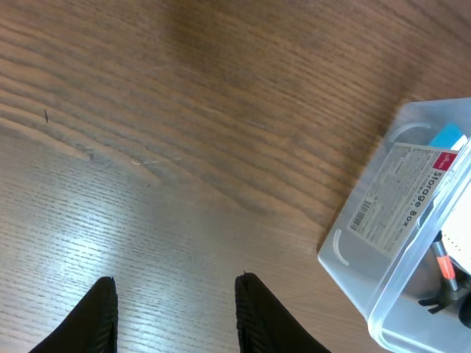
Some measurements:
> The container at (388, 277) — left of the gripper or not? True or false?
false
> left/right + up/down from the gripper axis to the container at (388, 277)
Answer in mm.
126 mm right, 75 mm down
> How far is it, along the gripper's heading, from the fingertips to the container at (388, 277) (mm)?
84 mm
